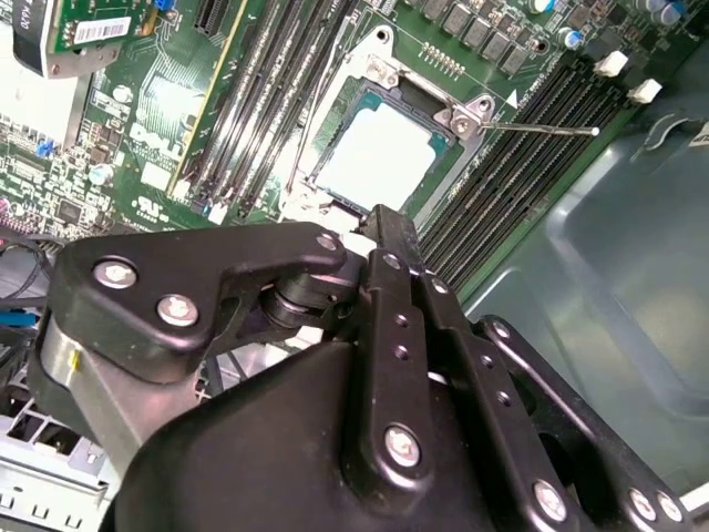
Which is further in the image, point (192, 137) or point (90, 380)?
point (192, 137)

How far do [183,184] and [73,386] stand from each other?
0.15m

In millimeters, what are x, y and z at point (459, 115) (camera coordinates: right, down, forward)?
(49, -68, 203)

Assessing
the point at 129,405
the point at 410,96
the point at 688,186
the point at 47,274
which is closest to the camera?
the point at 129,405

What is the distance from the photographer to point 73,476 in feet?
0.78

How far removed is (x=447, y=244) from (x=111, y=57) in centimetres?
17.8

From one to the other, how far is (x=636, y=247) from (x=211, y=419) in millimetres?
179

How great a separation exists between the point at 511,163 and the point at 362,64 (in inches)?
3.41

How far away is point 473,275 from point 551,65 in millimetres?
113

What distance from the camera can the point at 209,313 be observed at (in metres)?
0.08

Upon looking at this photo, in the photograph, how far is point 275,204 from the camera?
0.23 m

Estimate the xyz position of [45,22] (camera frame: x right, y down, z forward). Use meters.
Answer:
(-0.090, -0.071, 0.128)

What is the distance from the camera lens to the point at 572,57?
19.0cm

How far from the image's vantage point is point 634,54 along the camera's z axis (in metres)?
0.19

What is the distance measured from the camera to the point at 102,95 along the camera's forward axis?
8.18 inches

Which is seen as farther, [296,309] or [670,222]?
[670,222]

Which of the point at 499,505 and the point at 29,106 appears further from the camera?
the point at 29,106

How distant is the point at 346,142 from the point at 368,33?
0.155 ft

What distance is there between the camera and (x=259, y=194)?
0.23m

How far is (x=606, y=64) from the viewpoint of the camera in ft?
0.58

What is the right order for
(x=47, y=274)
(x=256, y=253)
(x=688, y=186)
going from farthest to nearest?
(x=47, y=274) > (x=688, y=186) > (x=256, y=253)

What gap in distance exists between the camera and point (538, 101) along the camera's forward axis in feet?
0.66

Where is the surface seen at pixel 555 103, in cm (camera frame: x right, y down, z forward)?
(9.3, -7.3, 20.1)
